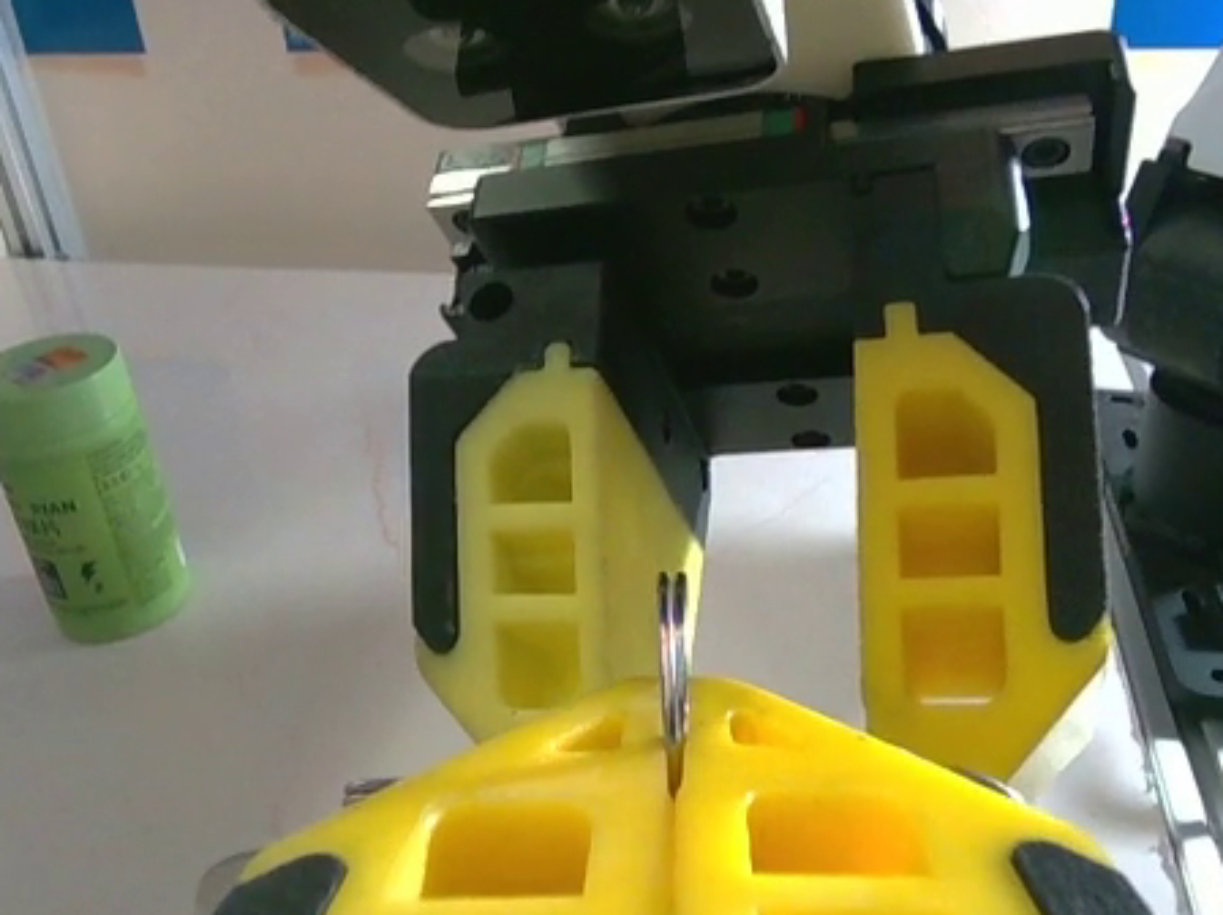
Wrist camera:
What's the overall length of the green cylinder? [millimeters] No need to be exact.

roughly 114 mm

